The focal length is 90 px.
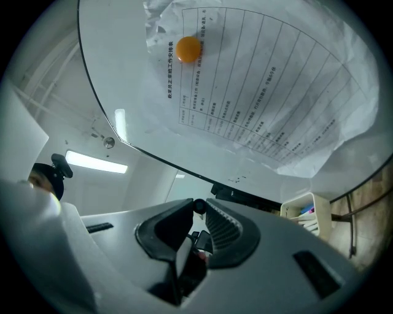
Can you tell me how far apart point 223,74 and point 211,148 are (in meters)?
0.12

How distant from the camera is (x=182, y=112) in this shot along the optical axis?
134 mm

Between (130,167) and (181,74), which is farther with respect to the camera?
(130,167)

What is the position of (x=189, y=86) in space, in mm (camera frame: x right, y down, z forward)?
(-11, -87, 102)

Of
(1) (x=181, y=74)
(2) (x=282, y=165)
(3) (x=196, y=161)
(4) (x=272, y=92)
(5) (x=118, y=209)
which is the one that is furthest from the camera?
(5) (x=118, y=209)

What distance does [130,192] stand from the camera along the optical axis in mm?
2519

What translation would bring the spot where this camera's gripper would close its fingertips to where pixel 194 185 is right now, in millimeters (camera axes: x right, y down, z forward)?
(-65, 788, 2364)

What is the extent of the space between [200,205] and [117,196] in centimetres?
326.9

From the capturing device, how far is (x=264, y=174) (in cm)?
16.0

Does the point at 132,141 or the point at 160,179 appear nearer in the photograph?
the point at 132,141

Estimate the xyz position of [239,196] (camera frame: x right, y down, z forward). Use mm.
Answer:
(129, 129, 259)

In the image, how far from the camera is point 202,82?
0.09 m

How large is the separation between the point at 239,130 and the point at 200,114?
6.1cm

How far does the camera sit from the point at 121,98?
0.17 metres

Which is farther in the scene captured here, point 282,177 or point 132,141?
point 132,141

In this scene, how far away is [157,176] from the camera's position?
2.63 m

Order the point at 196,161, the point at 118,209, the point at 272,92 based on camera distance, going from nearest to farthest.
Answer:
the point at 272,92, the point at 196,161, the point at 118,209

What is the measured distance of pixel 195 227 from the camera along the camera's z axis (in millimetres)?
2161

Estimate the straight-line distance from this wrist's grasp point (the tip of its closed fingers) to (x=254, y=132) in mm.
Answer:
118

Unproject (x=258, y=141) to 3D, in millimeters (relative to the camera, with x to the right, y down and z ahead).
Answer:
(86, -18, 118)

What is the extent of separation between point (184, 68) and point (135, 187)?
339.0 cm

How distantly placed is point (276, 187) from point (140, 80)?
1.130 feet

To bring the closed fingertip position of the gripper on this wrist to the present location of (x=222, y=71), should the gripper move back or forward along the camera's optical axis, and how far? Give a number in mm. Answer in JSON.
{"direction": "back", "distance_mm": 30}

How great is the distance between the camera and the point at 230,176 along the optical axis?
0.708 ft

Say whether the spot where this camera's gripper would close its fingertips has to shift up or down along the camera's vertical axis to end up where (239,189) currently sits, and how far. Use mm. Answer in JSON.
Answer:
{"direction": "down", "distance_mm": 49}

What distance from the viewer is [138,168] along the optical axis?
260.1 centimetres

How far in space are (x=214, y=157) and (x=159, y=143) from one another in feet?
0.50
